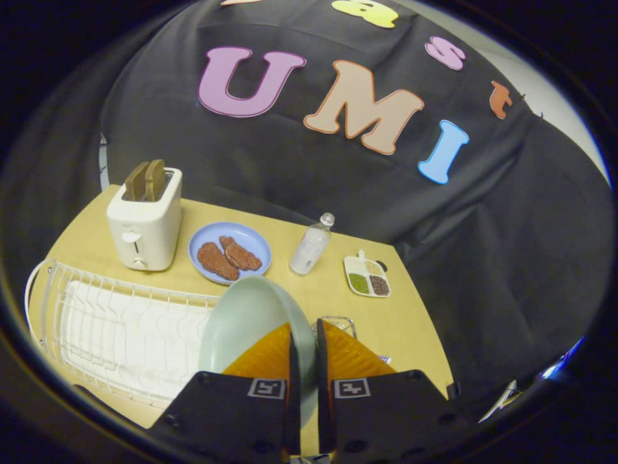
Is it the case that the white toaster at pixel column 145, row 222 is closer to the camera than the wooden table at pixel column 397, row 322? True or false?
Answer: true
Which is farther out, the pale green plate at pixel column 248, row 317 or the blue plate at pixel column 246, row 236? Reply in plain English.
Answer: Of the two, the pale green plate at pixel column 248, row 317 and the blue plate at pixel column 246, row 236, the farther is the blue plate.
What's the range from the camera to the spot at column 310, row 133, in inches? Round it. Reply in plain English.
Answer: The camera is separated from the spot at column 310, row 133 by 24 inches.
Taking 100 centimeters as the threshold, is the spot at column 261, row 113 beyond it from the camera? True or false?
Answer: false
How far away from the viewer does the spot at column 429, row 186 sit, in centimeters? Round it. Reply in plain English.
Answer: The spot at column 429, row 186 is at a depth of 73 centimeters.
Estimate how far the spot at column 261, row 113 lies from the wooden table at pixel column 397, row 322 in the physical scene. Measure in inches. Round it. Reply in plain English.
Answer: The spot at column 261, row 113 lies at a distance from the wooden table at pixel column 397, row 322 of about 32 inches.
